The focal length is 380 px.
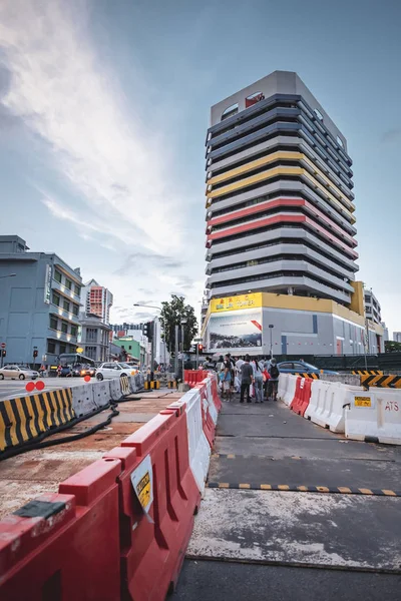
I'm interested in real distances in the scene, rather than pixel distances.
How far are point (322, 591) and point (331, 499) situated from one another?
194 centimetres

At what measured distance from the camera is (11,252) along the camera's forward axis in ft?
172

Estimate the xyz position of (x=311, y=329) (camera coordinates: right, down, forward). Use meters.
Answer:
(16.93, 4.37, 58.72)

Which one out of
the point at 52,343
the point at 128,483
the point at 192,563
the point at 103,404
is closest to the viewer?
the point at 128,483

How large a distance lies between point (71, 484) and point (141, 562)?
92cm

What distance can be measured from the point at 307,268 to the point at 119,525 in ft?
207

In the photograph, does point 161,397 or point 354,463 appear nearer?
point 354,463

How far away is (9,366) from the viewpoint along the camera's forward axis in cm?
3459

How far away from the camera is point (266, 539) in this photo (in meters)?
3.46

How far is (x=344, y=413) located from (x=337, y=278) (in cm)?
6990

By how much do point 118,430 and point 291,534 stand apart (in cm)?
565

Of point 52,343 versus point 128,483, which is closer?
point 128,483

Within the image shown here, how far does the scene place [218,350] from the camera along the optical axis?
197 feet

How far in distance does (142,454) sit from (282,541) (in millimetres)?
1801

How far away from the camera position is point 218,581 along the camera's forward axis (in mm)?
2801

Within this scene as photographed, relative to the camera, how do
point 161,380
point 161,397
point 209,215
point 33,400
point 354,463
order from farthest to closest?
point 209,215 > point 161,380 > point 161,397 > point 33,400 > point 354,463

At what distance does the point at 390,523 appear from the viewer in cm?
382

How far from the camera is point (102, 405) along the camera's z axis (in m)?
12.8

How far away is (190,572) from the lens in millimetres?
2916

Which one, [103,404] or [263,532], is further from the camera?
[103,404]

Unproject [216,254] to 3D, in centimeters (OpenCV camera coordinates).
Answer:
(296, -870, 7325)

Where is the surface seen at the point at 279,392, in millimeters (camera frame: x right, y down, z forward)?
(3597, 4192, 17562)

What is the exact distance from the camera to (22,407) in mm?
7246
